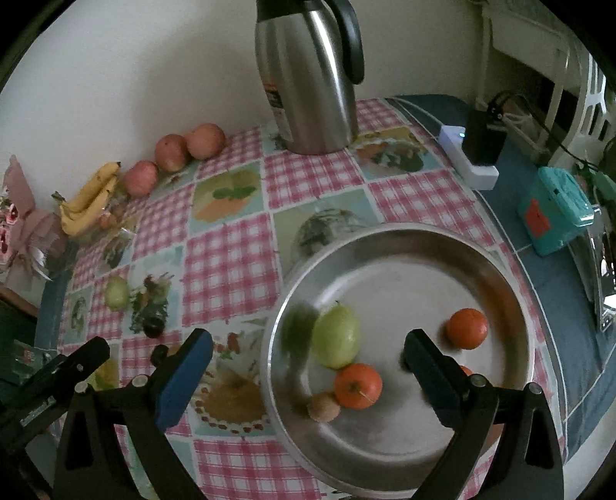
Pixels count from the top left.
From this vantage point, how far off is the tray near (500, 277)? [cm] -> The depth is 15.9 centimetres.
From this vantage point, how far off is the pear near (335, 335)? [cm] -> The depth is 16.9 centimetres.
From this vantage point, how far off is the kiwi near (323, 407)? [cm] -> The depth is 15.7 centimetres.
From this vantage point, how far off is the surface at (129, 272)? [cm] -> The depth is 29.7 centimetres.
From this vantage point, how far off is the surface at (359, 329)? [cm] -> The depth is 17.3 centimetres.
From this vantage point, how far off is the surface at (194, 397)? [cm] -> The depth is 19.6 centimetres.
